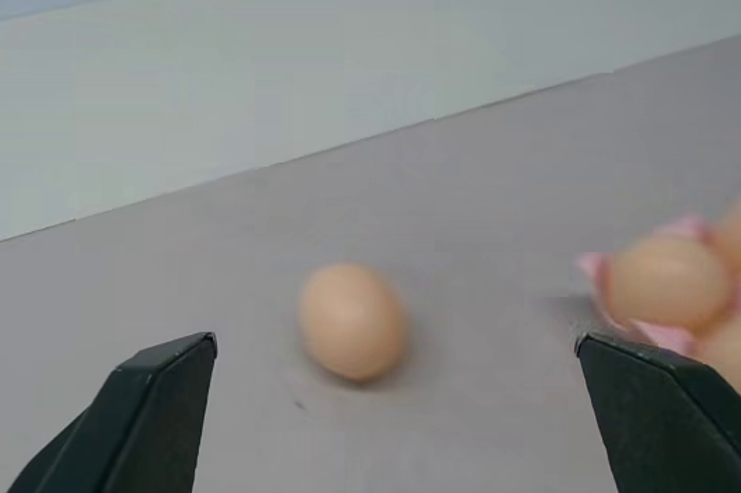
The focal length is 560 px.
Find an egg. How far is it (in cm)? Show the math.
Position in the image: (352, 318)
Edge pixels: (352, 264), (352, 380)
Size in the image = 380 - 264 = 116 px
Actual size ≈ 4.3 cm
Depth = focal length * actual size / size in the image = 560 * 4.3 / 116 = 20.8 cm
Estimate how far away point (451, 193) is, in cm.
27.4
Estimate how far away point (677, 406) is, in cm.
7.5
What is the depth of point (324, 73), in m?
0.367
